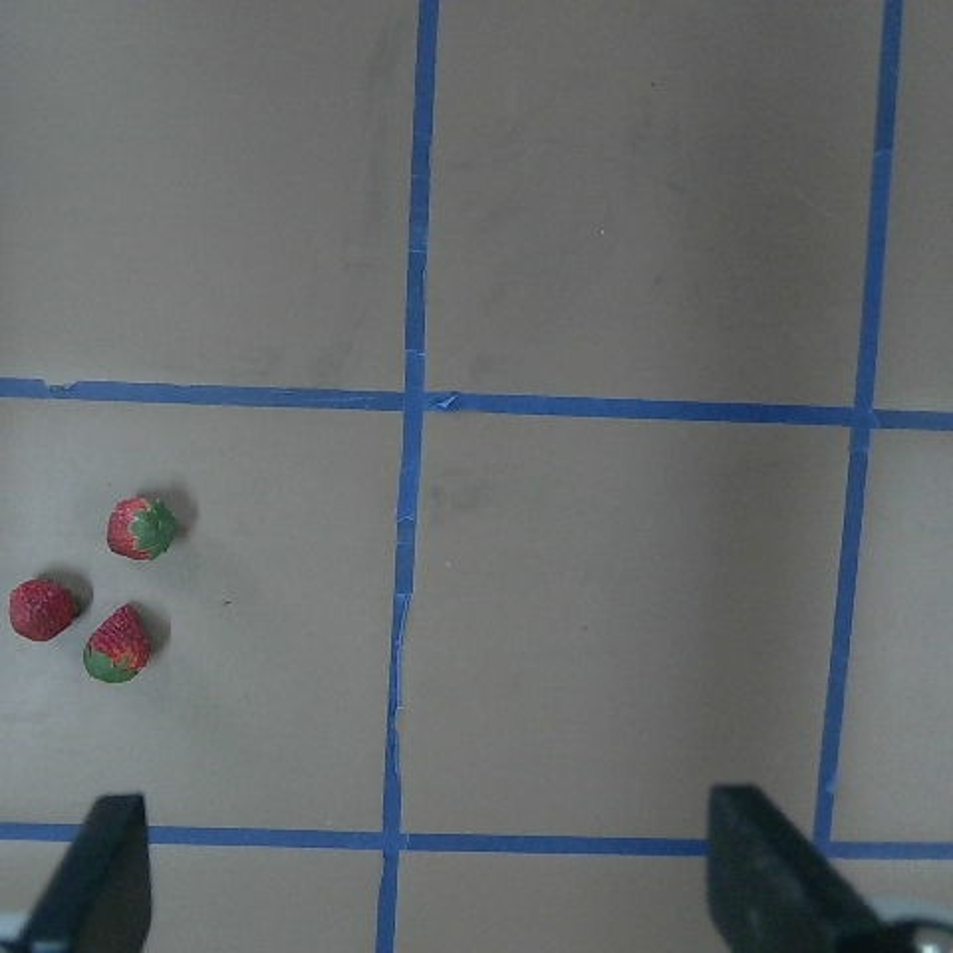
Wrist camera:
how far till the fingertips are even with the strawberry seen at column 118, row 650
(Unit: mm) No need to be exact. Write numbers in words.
Two hundred eighty-six millimetres.
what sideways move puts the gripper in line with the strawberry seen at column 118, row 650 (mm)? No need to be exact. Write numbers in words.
Left one hundred thirty millimetres.
